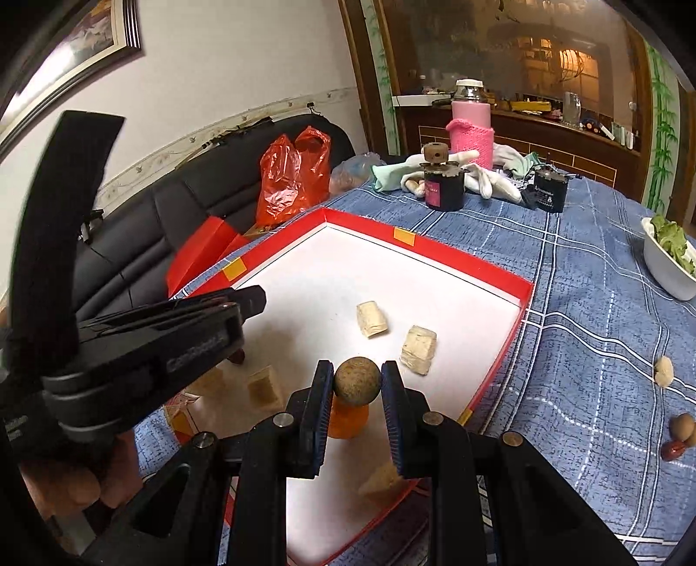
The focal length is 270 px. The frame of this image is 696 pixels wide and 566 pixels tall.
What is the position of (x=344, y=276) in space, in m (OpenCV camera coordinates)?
(-0.010, -0.023, 0.261)

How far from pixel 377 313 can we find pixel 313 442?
12.8 centimetres

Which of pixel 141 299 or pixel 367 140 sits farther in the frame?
pixel 367 140

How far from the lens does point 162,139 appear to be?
32.19 inches

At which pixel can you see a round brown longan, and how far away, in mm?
(358,380), 111 mm

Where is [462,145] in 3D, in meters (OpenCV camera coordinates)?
(0.180, -0.257, 0.368)

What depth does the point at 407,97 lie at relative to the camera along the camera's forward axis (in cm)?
101.5

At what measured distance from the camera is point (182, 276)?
2.255ft

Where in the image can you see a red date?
(672,451)

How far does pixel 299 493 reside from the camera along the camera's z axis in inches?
4.94

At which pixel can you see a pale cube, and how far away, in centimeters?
(419, 350), 16.1 centimeters

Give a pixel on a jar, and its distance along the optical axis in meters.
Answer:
(444, 185), 0.312 meters

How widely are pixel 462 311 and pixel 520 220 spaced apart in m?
0.18

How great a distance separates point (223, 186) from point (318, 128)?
1.841 feet

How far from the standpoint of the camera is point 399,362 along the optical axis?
0.599 feet

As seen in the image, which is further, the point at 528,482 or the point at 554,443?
the point at 554,443

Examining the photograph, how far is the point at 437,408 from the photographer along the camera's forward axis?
6.05 inches

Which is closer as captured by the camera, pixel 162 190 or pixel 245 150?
pixel 162 190

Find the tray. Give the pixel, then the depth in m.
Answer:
(435, 257), 0.244 m

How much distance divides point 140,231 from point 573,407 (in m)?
1.20

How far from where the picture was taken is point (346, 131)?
4.984 ft

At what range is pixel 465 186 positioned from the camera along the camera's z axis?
0.35 metres
